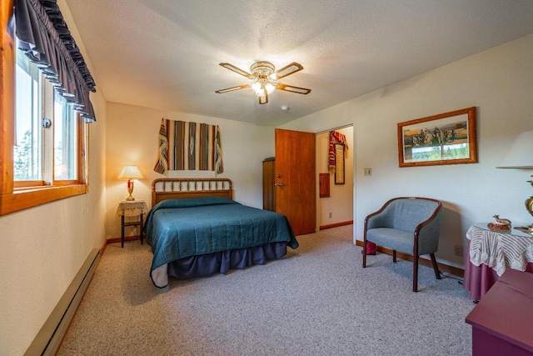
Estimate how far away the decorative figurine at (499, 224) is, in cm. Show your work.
Opposite edges: (487, 224), (511, 224)
Actual size ≈ 21.0 cm
Size in the image = 511 - 487 = 24 px
Focal length ≈ 220 px
Depth = focal length * actual size / size in the image = 220 * 21.0 / 24 = 192.5 cm
